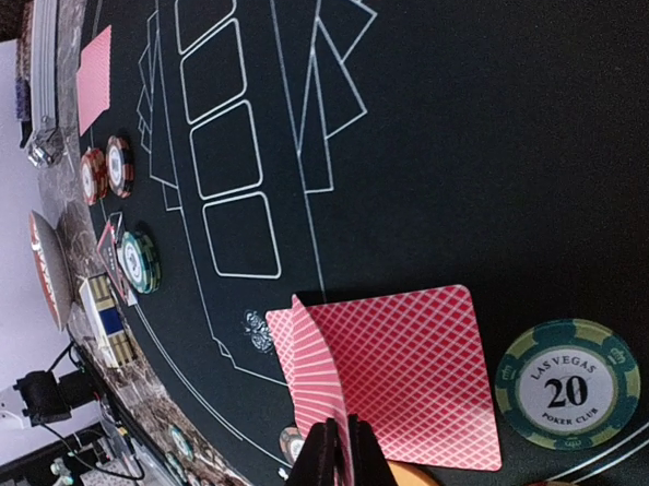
- the red-backed card near column 406, row 350 separation from fingertips: 3.2 centimeters
- hand-cam up/down offset from the gripper axis to the green chip near column 569, row 379: Up by 2.3 centimeters
- the green chip near column 569, row 379 L/R of the fingertips: Right
- sensor-to-green chip near column 569, row 379 distance: 7.8 centimeters
